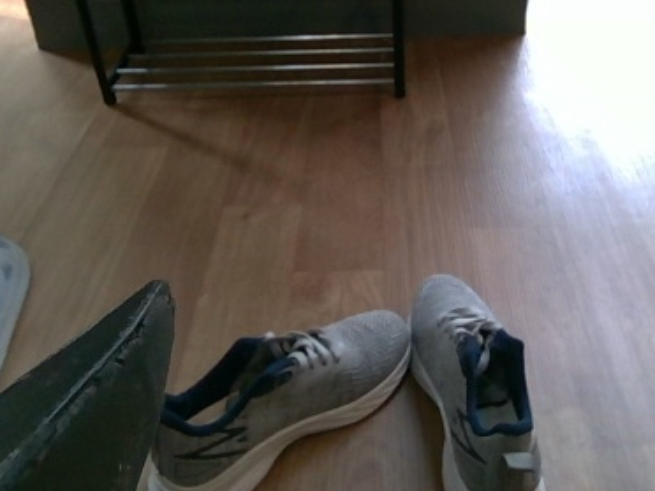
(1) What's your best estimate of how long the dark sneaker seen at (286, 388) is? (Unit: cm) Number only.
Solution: 25.5
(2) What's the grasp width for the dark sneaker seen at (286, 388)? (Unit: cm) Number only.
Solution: 10.0
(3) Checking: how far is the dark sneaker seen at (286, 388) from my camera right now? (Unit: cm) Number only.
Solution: 59.3
